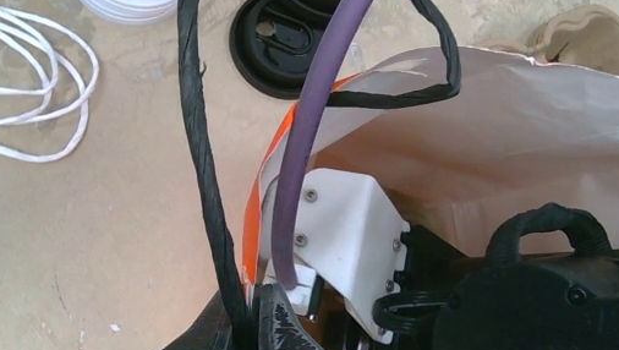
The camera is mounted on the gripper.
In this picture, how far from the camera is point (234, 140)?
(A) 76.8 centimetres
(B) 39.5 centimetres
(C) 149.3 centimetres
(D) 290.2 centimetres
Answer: B
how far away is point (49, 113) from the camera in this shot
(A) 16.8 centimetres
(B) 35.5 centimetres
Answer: B
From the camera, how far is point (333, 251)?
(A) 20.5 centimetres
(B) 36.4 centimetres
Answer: A
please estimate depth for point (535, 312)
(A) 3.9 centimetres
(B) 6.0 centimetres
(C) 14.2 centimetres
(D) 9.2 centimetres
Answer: C
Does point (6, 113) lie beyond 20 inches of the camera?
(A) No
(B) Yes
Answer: A
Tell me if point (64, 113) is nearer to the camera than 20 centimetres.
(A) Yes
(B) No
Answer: B
